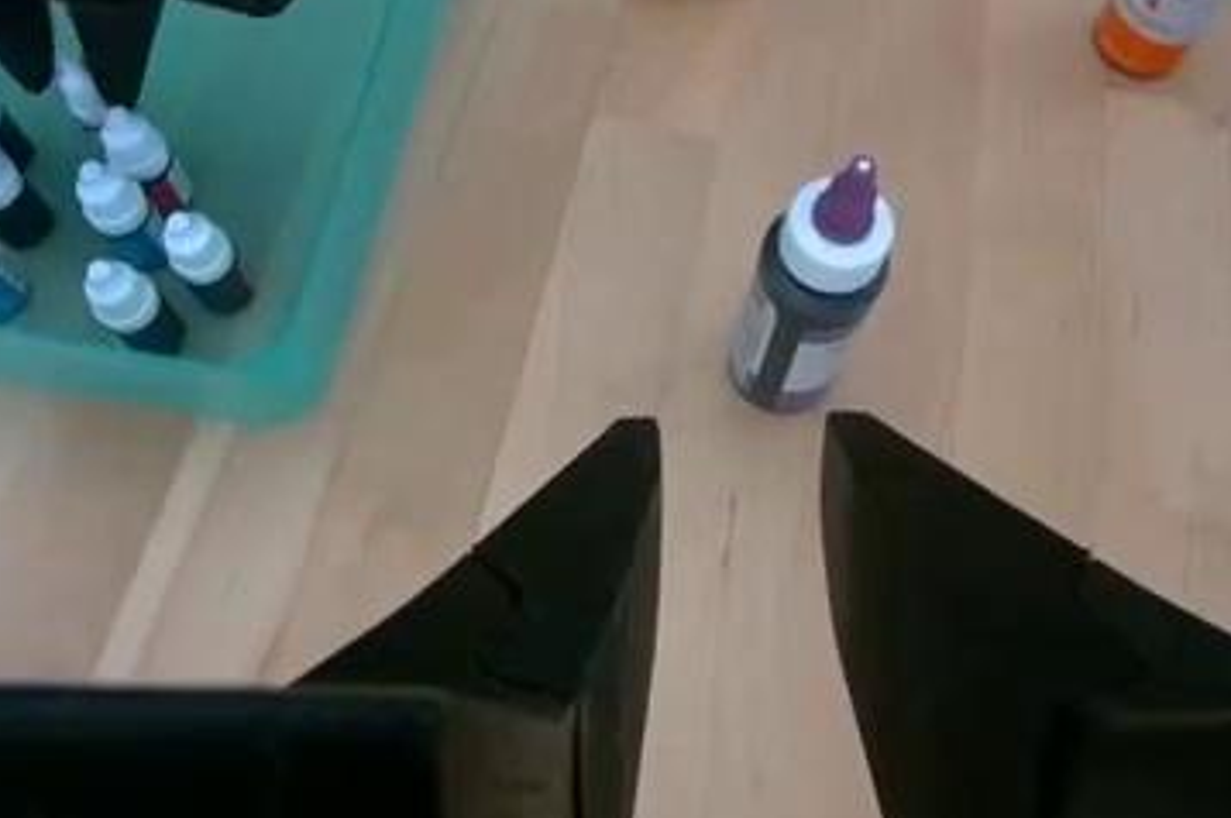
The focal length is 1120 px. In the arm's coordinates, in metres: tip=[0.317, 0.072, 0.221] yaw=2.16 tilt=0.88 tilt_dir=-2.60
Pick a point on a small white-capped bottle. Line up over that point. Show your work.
Small white-capped bottle: pixel (201, 252)
Where the gripper would land: (641, 745)
Gap right in the picture ~ -0.133 m
Gap up in the picture ~ 0.131 m
Picture right, in the arm's axes = (cos(yaw), sin(yaw)) = (cos(2.16), sin(2.16)) = (-0.556, 0.831)
Picture up, in the arm's axes = (-sin(yaw), cos(yaw)) = (-0.831, -0.556)
Move = gap right * picture right + gap up * picture up = -0.133 * (-0.556, 0.831) + 0.131 * (-0.831, -0.556) = (-0.035, -0.183) m
Target = tip + move = (0.317, 0.072) + (-0.035, -0.183) = (0.282, -0.111) m
Length of the move = sqrt((-0.035)**2 + (-0.183)**2) = 0.186 m
Lined up before moving (within 0.02 m)? 0.186 >= 0.02, so no
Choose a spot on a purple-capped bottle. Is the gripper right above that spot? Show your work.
Purple-capped bottle: pixel (826, 245)
Where the gripper would land: (641, 745)
Gap right in the picture ~ 0.042 m
Gap up in the picture ~ 0.104 m
Picture right, in the arm's axes = (cos(yaw), sin(yaw)) = (cos(2.16), sin(2.16)) = (-0.556, 0.831)
Picture up, in the arm's axes = (-sin(yaw), cos(yaw)) = (-0.831, -0.556)
Move = gap right * picture right + gap up * picture up = 0.042 * (-0.556, 0.831) + 0.104 * (-0.831, -0.556) = (-0.110, -0.023) m
Target = tip + move = (0.317, 0.072) + (-0.110, -0.023) = (0.207, 0.049) m
Length of the move = sqrt((-0.110)**2 + (-0.023)**2) = 0.112 m
Lined up (within 0.02 m)? 0.112 >= 0.02, so no
